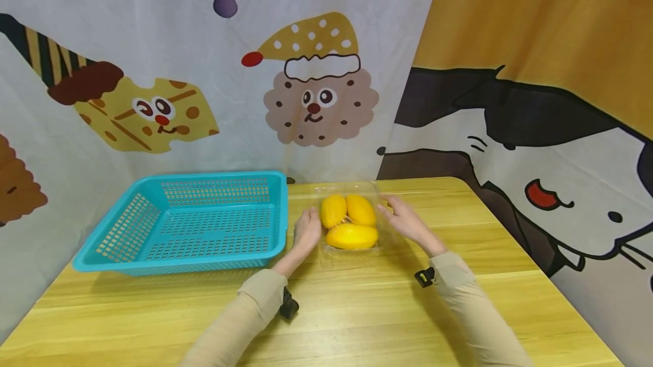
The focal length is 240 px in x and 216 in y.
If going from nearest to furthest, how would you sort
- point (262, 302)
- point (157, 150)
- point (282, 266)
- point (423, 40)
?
1. point (262, 302)
2. point (282, 266)
3. point (423, 40)
4. point (157, 150)

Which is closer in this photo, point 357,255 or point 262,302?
point 262,302

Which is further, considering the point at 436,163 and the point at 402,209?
the point at 436,163

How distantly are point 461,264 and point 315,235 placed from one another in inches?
9.81

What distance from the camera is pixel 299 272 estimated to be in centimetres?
50.0

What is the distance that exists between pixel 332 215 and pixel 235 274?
0.250 metres

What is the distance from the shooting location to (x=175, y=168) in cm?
62.2

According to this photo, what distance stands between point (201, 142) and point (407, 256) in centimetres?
56.9

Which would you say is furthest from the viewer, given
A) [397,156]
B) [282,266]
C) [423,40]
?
[397,156]

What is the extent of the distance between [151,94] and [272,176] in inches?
11.96

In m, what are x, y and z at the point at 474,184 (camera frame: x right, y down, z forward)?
(0.452, 0.003, 0.721)

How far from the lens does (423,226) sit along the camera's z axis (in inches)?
16.96

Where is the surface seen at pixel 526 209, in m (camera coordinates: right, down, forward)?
(0.477, 0.067, 0.563)

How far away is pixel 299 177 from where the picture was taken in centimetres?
69.8

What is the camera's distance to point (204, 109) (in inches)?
20.25

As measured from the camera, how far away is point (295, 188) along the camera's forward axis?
2.309 feet

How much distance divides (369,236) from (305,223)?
15.1cm

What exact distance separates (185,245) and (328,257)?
0.320 metres

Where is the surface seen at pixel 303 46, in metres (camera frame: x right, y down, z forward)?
(-0.037, -0.272, 0.428)

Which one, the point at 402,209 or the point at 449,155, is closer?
the point at 402,209

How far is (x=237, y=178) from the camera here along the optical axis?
0.596m

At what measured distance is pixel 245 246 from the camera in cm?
54.1

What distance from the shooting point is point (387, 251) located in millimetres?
537
